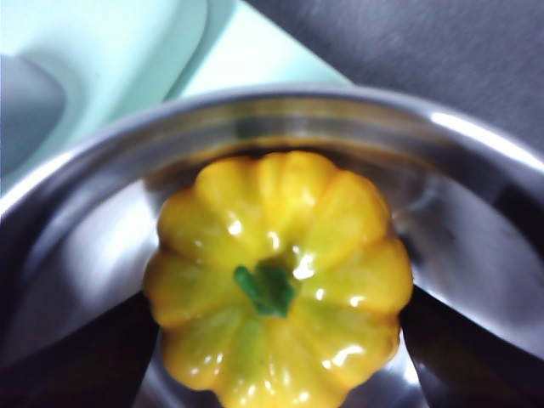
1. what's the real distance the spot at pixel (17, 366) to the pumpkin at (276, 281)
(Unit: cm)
5.4 cm
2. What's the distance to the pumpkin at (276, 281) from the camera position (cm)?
8.7 cm
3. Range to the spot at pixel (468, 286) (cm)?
12.9 cm
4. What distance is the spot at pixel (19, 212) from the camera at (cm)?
8.5 cm
